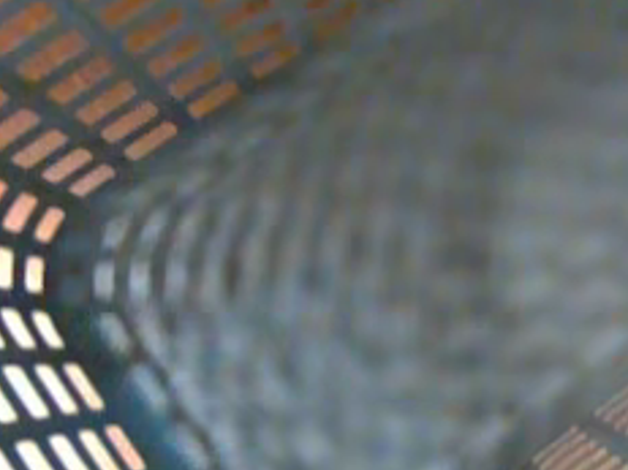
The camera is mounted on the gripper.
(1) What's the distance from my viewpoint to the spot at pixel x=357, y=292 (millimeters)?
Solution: Its depth is about 456 mm.
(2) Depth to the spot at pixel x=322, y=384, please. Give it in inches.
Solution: It's roughly 17.8 in from the lens.
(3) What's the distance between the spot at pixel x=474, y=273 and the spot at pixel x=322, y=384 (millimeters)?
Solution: Roughly 95 mm.
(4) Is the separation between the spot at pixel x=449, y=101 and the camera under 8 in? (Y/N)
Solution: N
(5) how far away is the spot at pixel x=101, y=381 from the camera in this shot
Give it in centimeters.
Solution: That's 46.4 cm.
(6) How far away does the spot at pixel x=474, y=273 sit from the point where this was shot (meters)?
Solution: Close to 0.447 m.
